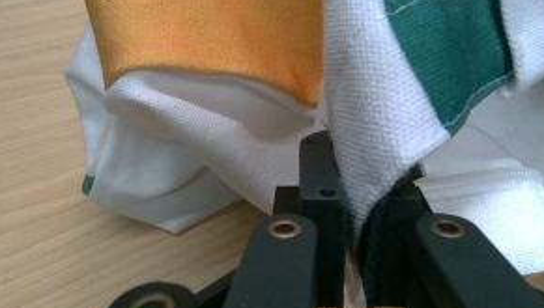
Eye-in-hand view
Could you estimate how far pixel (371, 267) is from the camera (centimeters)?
The z-distance from the camera to pixel (371, 267) is 8.1 cm.
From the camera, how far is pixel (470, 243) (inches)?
The camera sees pixel (470, 243) at a depth of 2.6 in.
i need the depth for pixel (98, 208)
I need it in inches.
From where the picture was taken, pixel (98, 208) is about 8.6 in away.
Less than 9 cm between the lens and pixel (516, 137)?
No
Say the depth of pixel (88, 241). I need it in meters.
The depth of pixel (88, 241) is 0.206 m.
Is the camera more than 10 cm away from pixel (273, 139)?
Yes
